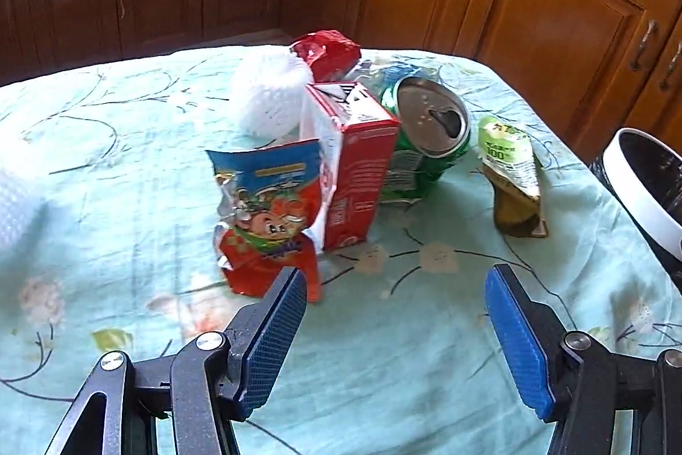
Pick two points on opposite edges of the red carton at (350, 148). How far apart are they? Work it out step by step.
Physical size ≈ 9.0 cm
Endpoints: (350, 83), (350, 245)
Apparent size = 245 - 83 = 162 px
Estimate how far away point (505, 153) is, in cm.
27.8
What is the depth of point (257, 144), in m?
0.257
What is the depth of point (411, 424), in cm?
13.8
